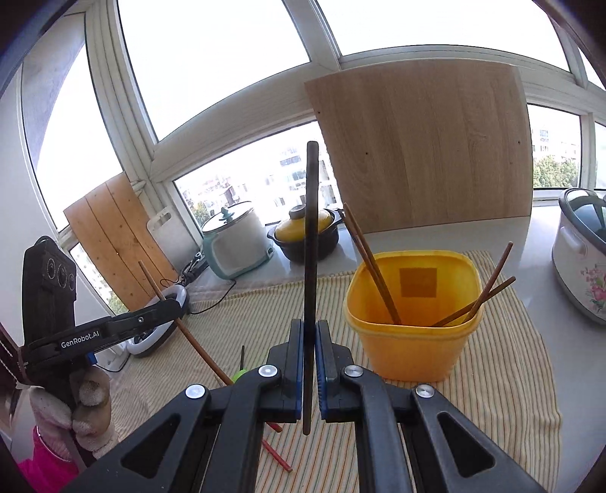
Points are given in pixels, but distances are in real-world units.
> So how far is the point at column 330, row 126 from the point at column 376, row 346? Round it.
Approx. 47 centimetres
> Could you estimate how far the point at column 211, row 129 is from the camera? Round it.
Approx. 55 centimetres
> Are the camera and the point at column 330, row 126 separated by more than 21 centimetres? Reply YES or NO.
YES
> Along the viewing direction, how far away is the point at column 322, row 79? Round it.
Approx. 40 centimetres
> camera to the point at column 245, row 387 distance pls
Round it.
Approx. 7 centimetres
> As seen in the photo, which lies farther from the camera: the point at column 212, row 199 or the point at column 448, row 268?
The point at column 212, row 199
